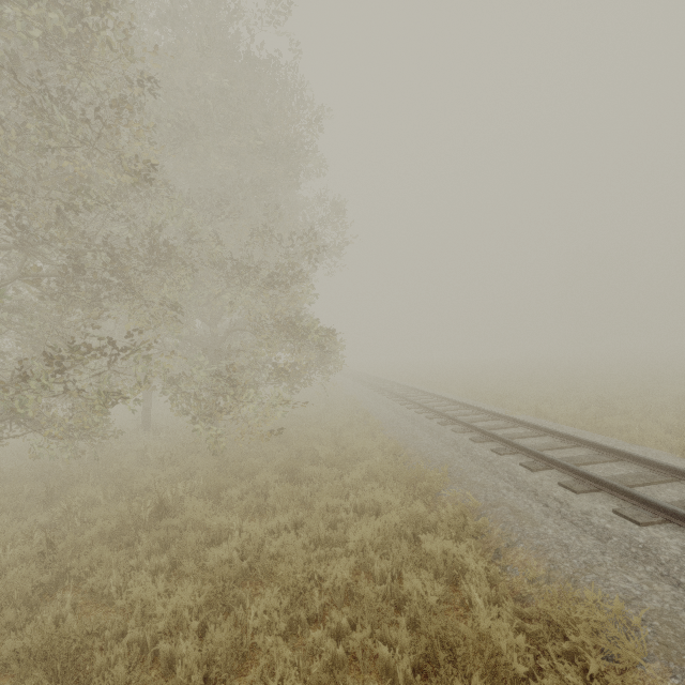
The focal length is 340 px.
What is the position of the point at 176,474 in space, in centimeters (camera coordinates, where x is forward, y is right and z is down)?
(877, -426, 338)

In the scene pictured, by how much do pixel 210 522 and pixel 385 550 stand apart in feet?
10.2

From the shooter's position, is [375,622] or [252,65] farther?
[252,65]

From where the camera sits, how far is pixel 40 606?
187 inches

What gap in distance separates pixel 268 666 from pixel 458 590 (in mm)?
2639

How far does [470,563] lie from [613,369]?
29421 mm

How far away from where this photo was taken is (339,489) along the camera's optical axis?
7258mm

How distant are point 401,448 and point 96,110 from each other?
31.5 ft

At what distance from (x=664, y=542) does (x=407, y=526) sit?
11.3 ft

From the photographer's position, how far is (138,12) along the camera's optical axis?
11742 mm

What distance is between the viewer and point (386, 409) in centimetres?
1548

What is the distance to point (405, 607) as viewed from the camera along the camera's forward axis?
4.06 m

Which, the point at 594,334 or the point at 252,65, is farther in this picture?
the point at 594,334

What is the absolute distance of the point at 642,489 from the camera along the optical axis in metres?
5.76

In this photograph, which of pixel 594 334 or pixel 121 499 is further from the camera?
pixel 594 334

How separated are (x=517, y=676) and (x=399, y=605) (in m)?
1.43

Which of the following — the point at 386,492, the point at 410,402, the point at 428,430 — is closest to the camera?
the point at 386,492

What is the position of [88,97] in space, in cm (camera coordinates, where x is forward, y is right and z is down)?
(899, -667, -642)

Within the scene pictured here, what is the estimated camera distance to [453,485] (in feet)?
22.9

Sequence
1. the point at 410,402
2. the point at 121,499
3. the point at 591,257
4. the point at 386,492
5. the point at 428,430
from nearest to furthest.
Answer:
the point at 386,492 < the point at 121,499 < the point at 428,430 < the point at 410,402 < the point at 591,257

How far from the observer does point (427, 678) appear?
11.4 feet

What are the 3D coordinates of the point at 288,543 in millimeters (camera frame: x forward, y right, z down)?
(5336, -842, 3127)
